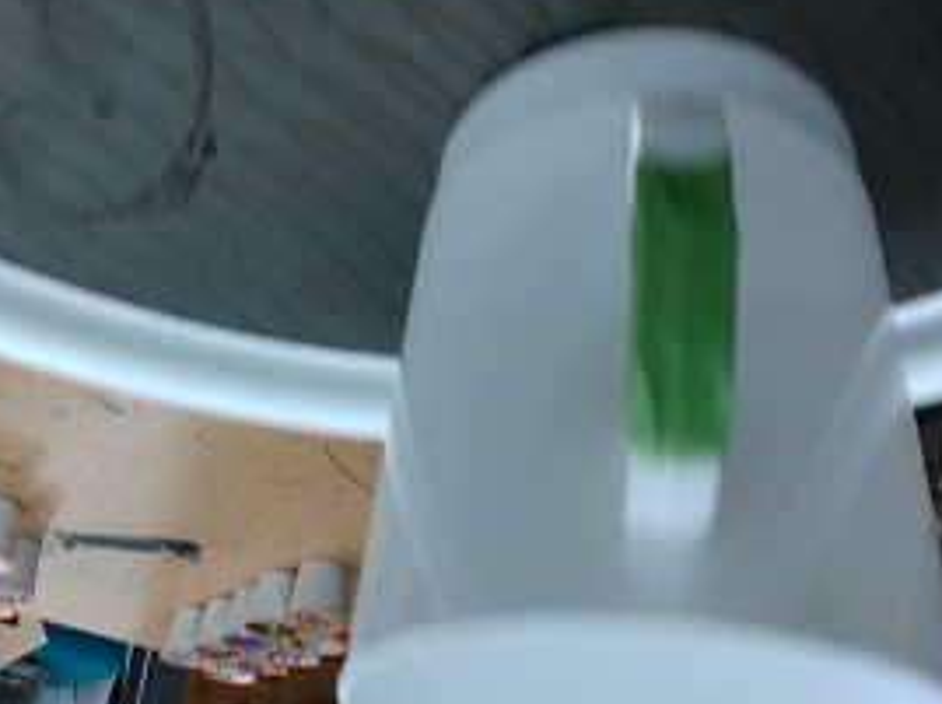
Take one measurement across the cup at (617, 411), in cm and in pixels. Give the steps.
Real size ≈ 6.2 cm
Edge pixels: (393, 411), (908, 411)
Size in the image = 908 - 393 = 515 px
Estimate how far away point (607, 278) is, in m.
0.122
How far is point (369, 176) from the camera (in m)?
0.174
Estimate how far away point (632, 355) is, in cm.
8.8
